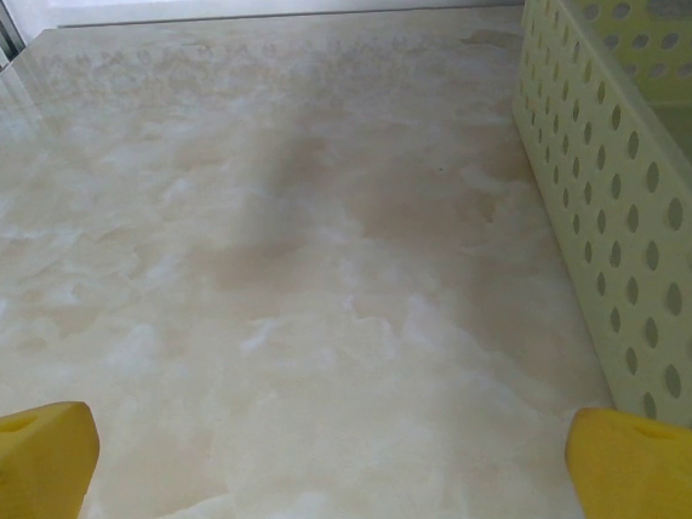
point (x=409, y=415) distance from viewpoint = 6 in
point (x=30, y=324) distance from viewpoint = 8 in
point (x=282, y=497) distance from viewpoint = 6 in
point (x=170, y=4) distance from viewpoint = 16 in
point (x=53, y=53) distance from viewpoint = 14 in
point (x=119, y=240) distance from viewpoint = 9 in
